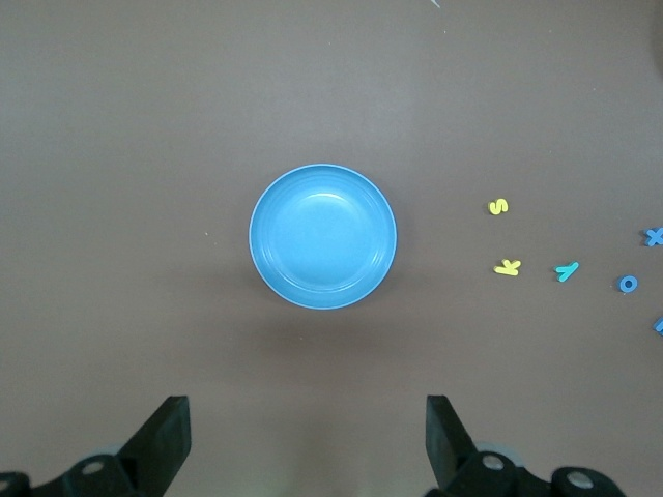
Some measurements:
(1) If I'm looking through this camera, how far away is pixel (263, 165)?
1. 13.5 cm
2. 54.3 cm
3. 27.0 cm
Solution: 2
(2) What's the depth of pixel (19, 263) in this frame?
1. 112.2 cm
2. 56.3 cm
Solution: 2
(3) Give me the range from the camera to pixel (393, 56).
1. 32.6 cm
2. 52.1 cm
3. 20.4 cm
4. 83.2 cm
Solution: 2
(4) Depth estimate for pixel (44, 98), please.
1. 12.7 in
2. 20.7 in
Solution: 2
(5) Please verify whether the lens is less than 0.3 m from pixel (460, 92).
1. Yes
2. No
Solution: 2
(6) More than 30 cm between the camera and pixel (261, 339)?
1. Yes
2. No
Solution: 1
